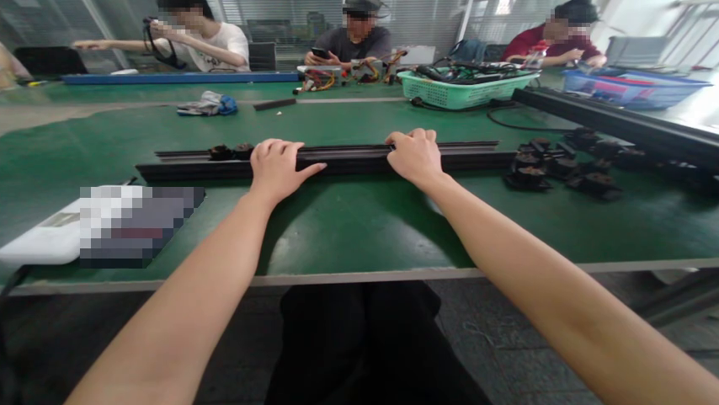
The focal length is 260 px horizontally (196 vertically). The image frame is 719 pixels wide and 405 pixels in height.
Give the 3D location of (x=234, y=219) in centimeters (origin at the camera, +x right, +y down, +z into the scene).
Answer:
(-13.4, 2.3, 28.2)

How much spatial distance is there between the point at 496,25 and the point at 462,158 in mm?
6549

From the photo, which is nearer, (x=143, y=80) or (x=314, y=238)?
(x=314, y=238)

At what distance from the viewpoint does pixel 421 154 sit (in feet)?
1.17

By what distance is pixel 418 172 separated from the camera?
34.3 centimetres

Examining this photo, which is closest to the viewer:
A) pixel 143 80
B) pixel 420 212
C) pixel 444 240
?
pixel 444 240

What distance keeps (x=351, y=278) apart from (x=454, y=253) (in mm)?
120

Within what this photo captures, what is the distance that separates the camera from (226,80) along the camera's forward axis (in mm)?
1116

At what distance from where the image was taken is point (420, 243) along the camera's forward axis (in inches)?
12.70

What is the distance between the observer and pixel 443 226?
0.34 meters

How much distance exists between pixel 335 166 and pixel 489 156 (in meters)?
0.27

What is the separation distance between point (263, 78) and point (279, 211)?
1138 mm

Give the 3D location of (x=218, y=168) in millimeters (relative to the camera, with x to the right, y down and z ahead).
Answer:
(-228, -73, 408)

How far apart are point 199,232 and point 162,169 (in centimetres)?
17.6

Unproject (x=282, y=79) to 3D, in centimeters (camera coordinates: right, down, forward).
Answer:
(-35.6, -75.5, 110.7)

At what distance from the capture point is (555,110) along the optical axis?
2.092 feet

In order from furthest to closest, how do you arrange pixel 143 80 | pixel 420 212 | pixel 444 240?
pixel 143 80 → pixel 420 212 → pixel 444 240

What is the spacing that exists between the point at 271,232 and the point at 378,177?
0.646ft

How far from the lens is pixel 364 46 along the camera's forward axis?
146.6cm

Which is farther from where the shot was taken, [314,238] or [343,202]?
[343,202]

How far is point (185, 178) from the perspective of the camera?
411 mm

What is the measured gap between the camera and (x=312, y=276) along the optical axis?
11.09 inches
